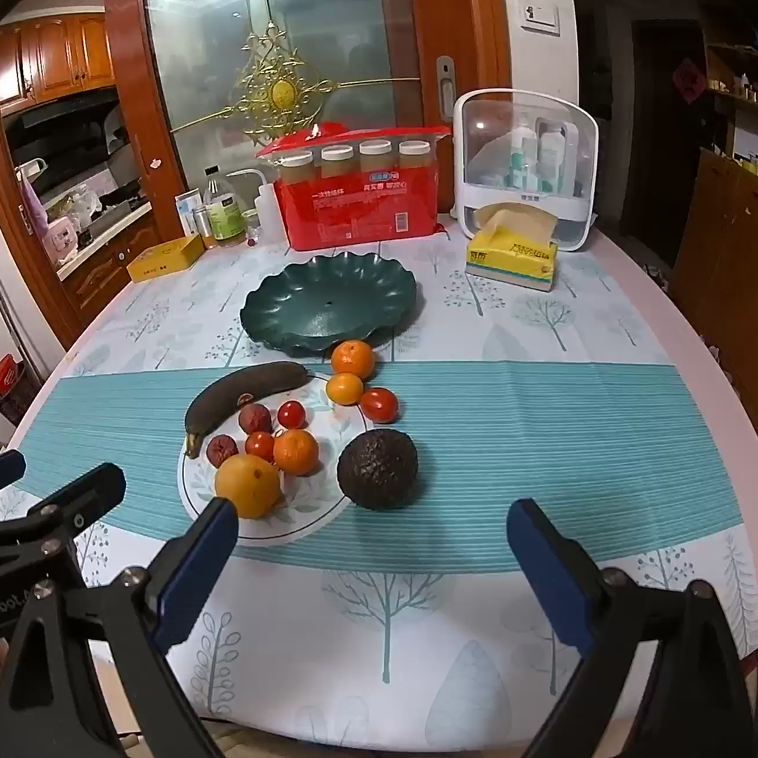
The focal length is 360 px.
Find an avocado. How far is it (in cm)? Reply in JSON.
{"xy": [378, 464], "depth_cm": 24.9}
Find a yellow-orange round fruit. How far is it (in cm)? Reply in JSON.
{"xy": [353, 356], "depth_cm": 35.9}
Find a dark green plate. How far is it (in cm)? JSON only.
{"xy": [323, 301], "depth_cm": 48.6}
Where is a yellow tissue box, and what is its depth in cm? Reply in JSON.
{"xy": [171, 256], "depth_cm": 65.3}
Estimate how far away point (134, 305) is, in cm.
60.3
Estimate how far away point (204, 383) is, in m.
0.407
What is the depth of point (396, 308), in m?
0.442
